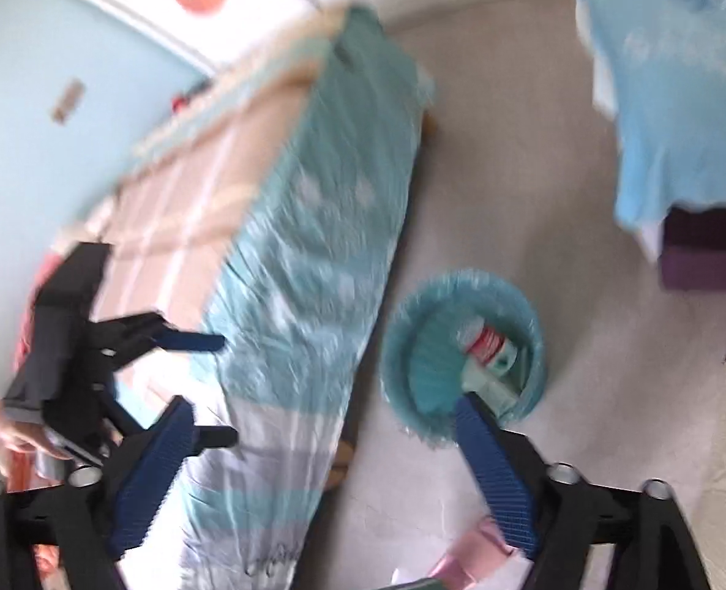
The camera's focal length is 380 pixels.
Q1. Using depth, how far is pixel <463, 465> from the bin at <463, 355>? No need to be exact.
A1. 10 inches

Q2. Find the distance between the bin at <463, 355> and the camera. No need to be exact.
A2. 25 inches

Q3. Depth estimate for the teal cover at <313, 245>, please. No need to be exact.
A3. 26 inches

Q4. Estimate the distance between the camera and pixel <463, 465>. No need to be exact.
A4. 27 inches

